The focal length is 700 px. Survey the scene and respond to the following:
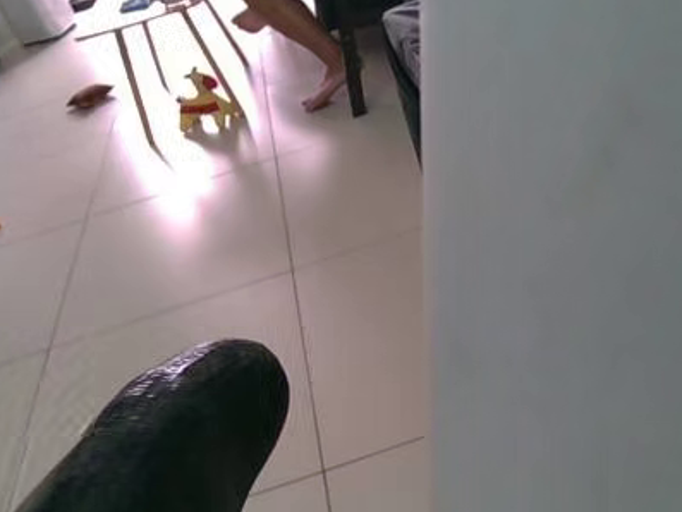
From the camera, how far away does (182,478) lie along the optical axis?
7.1 centimetres

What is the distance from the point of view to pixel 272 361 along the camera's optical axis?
0.328 ft

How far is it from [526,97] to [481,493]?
0.115 ft

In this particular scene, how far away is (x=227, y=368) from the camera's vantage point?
0.297 feet

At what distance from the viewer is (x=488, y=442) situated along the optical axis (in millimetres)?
60

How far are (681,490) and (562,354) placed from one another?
1.5 cm

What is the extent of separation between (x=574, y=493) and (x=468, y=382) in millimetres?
13

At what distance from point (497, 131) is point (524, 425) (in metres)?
0.025

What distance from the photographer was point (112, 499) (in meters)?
0.064

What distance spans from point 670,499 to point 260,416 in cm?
5.4

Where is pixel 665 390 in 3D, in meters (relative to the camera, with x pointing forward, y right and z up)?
(0.052, 0.026, -0.011)

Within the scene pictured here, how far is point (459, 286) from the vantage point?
5.9 cm

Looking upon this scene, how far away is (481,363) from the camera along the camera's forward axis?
0.059 meters

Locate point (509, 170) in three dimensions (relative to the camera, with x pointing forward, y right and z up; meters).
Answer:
(0.054, 0.013, 0.007)

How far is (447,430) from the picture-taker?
6.3 centimetres

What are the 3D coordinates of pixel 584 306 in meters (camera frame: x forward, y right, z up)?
(0.052, 0.019, -0.004)

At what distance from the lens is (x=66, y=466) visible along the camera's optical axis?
7.0 centimetres
